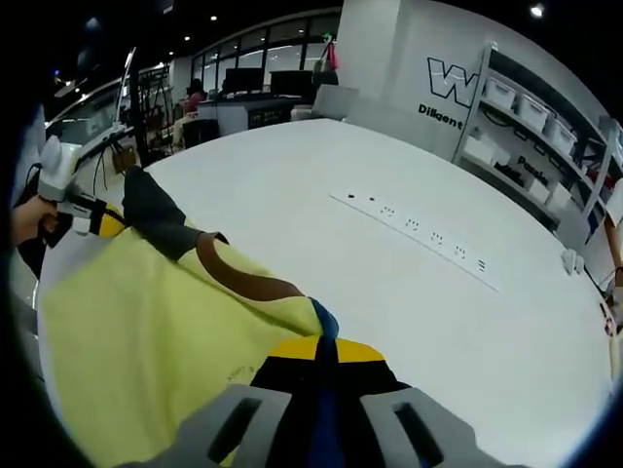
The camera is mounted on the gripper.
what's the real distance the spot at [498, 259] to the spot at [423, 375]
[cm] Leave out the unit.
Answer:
26.3
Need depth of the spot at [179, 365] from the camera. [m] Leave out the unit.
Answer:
0.108
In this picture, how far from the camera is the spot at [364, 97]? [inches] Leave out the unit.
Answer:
71.4
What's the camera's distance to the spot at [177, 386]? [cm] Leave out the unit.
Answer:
9.6
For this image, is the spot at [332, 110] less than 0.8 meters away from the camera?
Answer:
No
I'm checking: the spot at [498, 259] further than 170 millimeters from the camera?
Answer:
Yes
